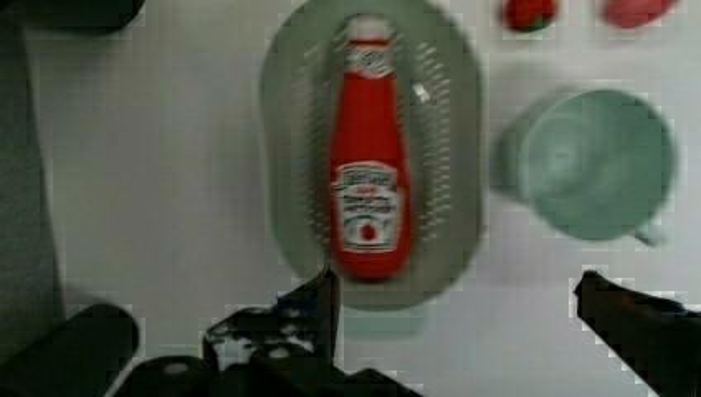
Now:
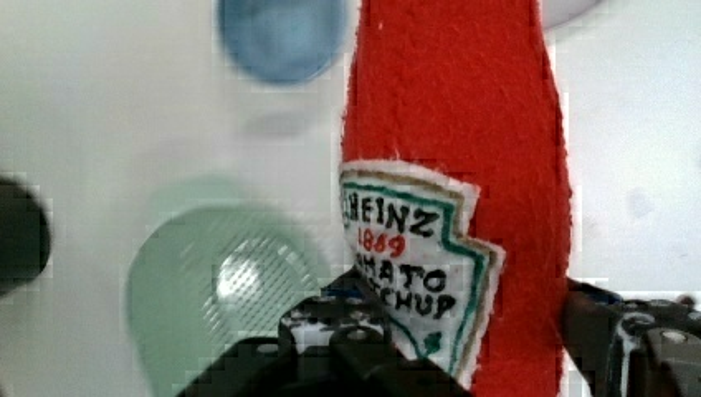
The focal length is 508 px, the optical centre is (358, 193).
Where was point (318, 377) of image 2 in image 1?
on the gripper
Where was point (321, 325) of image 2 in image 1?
on the gripper
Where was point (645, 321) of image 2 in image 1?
on the gripper
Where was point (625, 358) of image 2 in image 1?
on the gripper
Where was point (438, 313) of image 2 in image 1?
moved
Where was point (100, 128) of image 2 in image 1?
out of view
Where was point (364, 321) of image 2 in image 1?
on the gripper
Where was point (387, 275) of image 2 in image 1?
moved
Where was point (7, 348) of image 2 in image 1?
out of view
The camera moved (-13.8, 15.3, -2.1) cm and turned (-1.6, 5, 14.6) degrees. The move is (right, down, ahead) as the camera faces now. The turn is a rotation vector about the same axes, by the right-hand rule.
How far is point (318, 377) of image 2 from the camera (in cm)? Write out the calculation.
Same point in image 1: it moves with the camera, so can't triangulate
Estimated depth ≈ 10.4 cm
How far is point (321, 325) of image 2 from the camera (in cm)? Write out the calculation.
Same point in image 1: it moves with the camera, so can't triangulate
Estimated depth ≈ 11.3 cm
